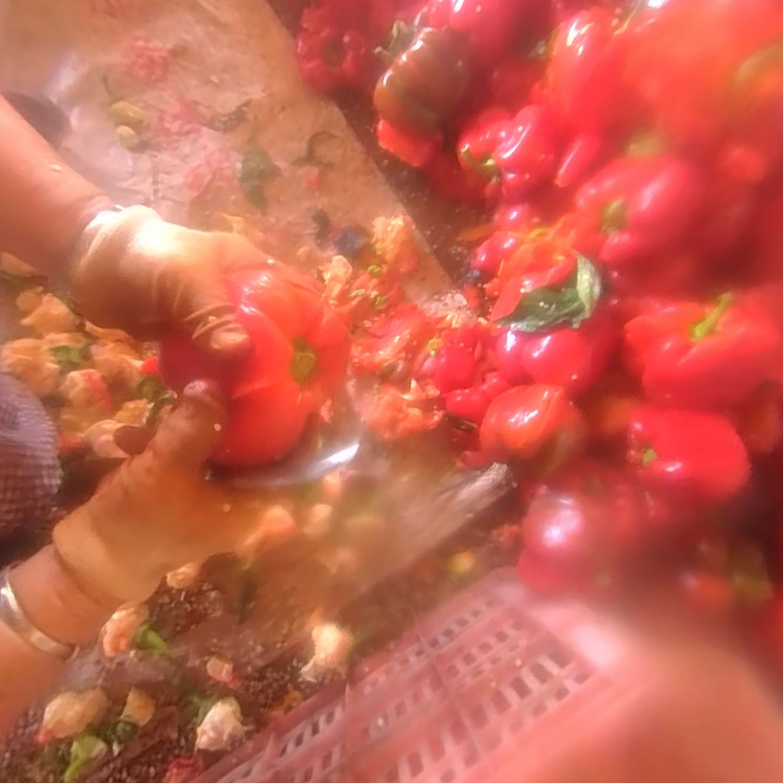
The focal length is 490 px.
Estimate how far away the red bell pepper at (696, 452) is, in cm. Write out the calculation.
Opposite edges: (627, 440), (750, 465)
Real span ~ 11.3 cm
Span in pixels = sqrt((750 - 627)**2 + (465 - 440)**2) = 126 px
Depth = focal length * real span / span in pixels = 490 * 11.3 / 126 = 43.9 cm
